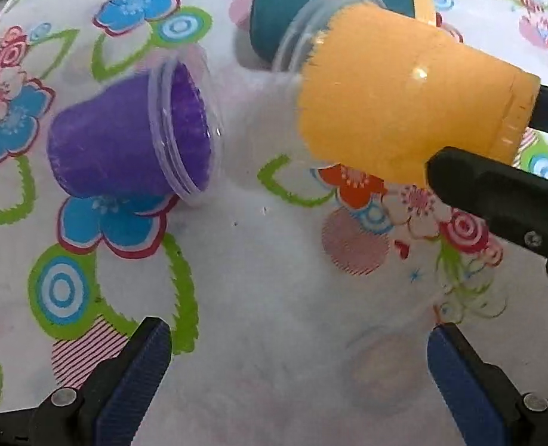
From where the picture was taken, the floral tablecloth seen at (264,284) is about 7.2 inches away.
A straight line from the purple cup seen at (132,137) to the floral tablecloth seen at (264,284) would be 3.7 inches long.
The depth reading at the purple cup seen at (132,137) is 5.7 inches.
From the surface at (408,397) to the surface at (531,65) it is 10.8 inches.
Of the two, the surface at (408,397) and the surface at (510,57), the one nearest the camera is the surface at (408,397).
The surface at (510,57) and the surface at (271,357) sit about 11.3 inches from each other.
